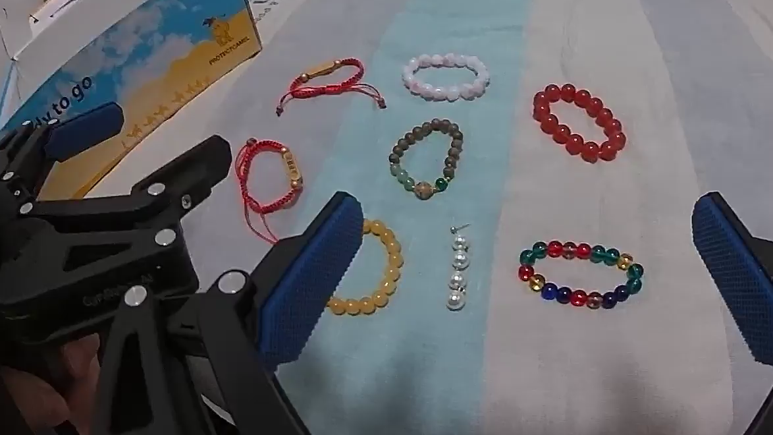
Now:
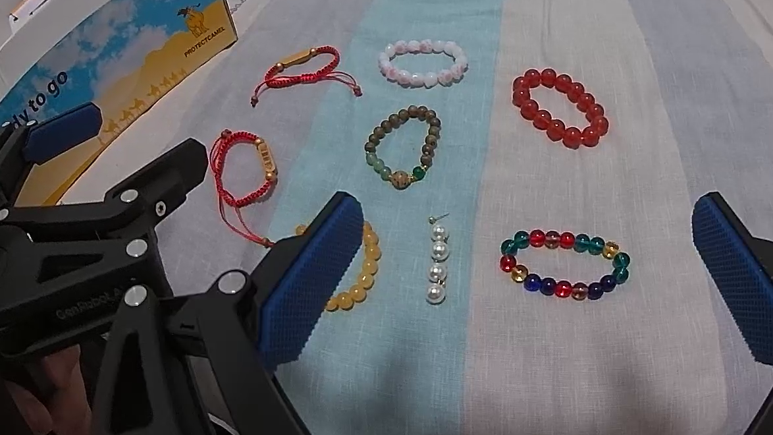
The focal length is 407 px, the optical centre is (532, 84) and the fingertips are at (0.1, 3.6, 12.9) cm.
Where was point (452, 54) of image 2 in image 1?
[474, 68]
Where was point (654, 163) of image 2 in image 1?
[670, 178]
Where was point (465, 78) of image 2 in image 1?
[487, 92]
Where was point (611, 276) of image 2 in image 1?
[625, 286]
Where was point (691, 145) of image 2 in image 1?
[706, 162]
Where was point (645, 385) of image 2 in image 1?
[655, 392]
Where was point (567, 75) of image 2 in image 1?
[586, 90]
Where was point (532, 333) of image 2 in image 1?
[548, 340]
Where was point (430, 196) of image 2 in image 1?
[453, 206]
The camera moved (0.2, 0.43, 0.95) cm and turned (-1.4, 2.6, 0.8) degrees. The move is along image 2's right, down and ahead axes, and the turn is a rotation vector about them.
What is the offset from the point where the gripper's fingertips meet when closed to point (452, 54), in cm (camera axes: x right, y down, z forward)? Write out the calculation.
Match in image 1: (474, 68)
Lens distortion: small
With the camera's turn undone = (474, 68) rotated by (1.4, -2.6, -0.8) degrees = (455, 59)
Disparity in y = 59 - 54 = 5 px, too small to triangulate
Depth ≈ 35.4 cm
Right of the camera ≈ -7.1 cm
Down from the camera ≈ -2.7 cm
Offset = (right, down, depth) - fingertips = (-7.1, -2.7, 35.4) - (0.1, 3.6, 12.9) = (-7.2, -6.3, 22.5) cm
Would the fingertips close on that exact spot? no
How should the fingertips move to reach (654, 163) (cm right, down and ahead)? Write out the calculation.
Match in image 1: (670, 178)
Lens distortion: small
With the camera's turn undone = (670, 178) rotated by (1.4, -2.6, -0.8) degrees = (650, 165)
Disparity in x = 650 - 654 = -4 px, too small to triangulate
Depth ≈ 28.5 cm
Right of the camera ≈ 9.0 cm
Down from the camera ≈ 5.7 cm
Offset = (right, down, depth) - fingertips = (9.0, 5.7, 28.5) - (0.1, 3.6, 12.9) = (8.9, 2.1, 15.6) cm
Would the fingertips close on that exact spot? no
